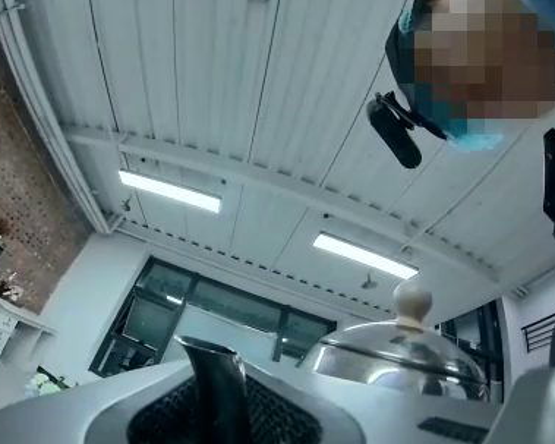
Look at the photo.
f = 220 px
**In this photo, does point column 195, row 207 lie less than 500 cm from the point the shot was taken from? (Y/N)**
Y

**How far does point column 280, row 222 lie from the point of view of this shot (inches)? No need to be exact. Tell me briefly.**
Seen from the camera, point column 280, row 222 lies at a depth of 106 in.

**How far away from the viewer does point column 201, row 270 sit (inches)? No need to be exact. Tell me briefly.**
The distance from the camera to point column 201, row 270 is 138 in.

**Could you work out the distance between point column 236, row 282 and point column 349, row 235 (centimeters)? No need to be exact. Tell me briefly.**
Point column 236, row 282 and point column 349, row 235 sit about 197 cm from each other.

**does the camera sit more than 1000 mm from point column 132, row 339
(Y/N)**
Y

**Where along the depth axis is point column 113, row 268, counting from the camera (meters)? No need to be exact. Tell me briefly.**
Point column 113, row 268 has a depth from the camera of 2.82 m.

